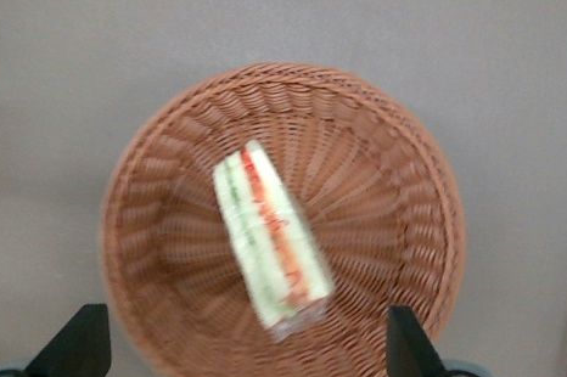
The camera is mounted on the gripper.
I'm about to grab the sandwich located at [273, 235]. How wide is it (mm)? approximately 54 millimeters
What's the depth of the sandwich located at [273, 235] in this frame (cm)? approximately 33.1 centimeters
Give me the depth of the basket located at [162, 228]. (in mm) approximately 417 millimeters
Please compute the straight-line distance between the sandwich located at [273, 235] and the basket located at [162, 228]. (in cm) approximately 13.2 centimeters
